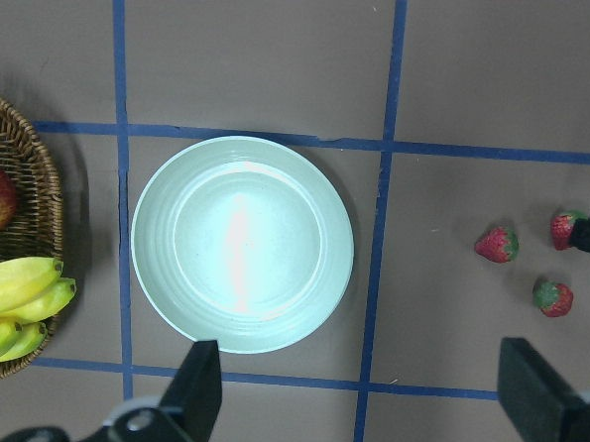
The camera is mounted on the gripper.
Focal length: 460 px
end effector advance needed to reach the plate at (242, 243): 27.0 centimetres
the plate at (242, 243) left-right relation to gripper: Left
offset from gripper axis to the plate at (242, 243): Left 9.4 centimetres; down 2.4 centimetres
